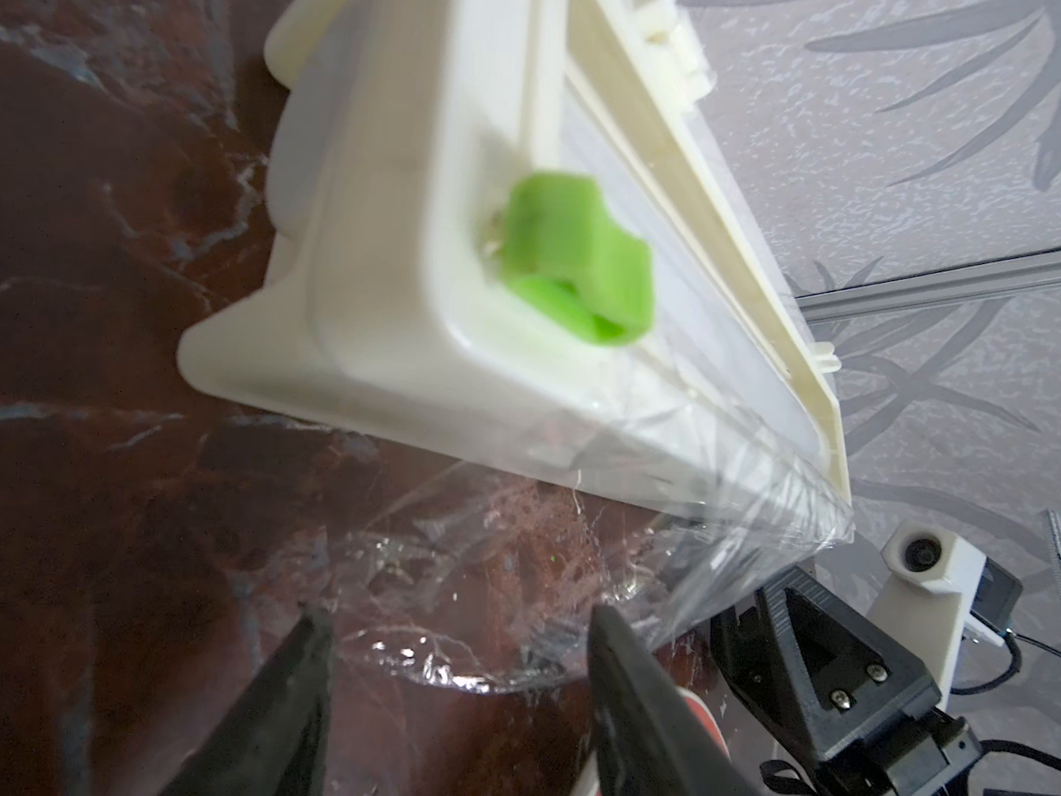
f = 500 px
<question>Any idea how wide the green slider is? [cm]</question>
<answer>1.2 cm</answer>
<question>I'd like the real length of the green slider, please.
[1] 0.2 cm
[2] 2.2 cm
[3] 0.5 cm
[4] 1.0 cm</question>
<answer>2</answer>
